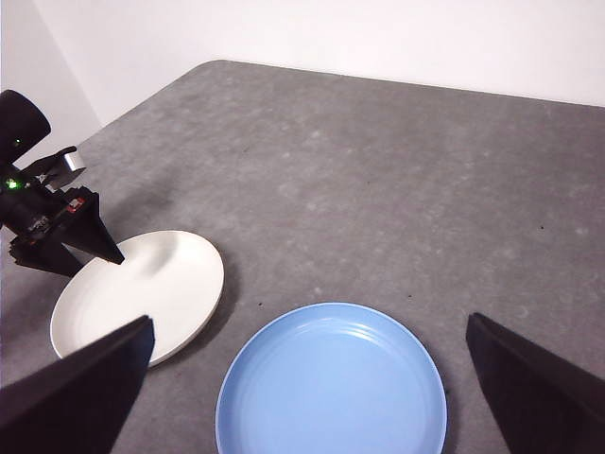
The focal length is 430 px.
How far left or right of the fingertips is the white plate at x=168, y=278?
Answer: Left: 17.3cm
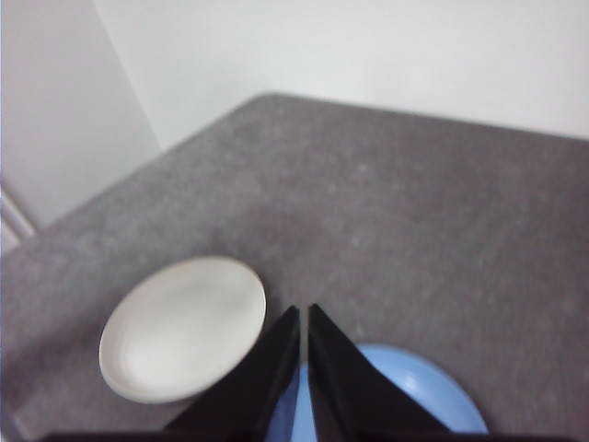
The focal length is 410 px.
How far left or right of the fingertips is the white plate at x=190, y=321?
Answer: Left: 13.7cm
